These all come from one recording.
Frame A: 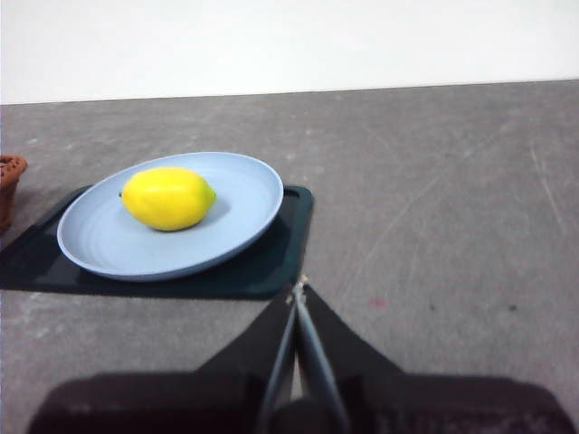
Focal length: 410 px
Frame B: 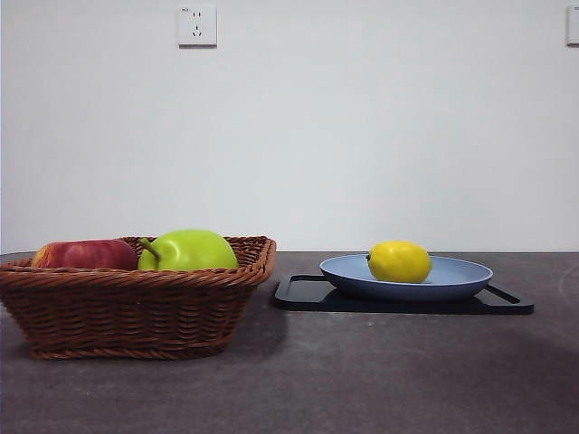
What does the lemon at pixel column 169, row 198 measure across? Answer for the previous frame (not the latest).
78 mm
